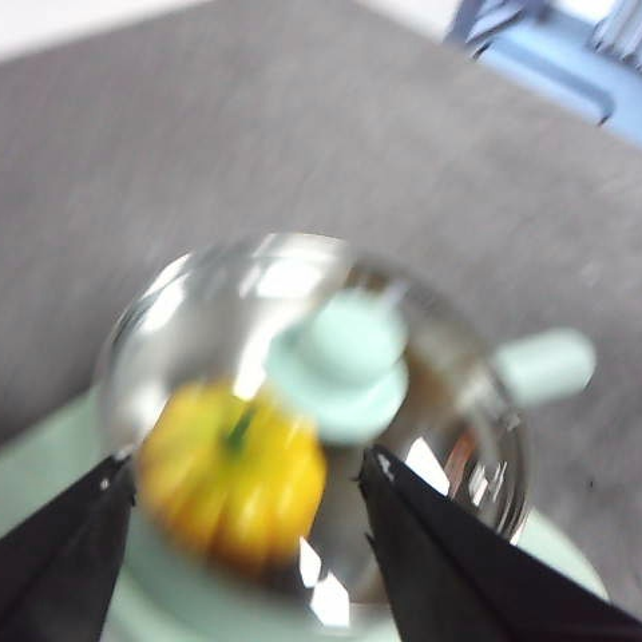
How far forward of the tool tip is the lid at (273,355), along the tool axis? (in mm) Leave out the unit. 76
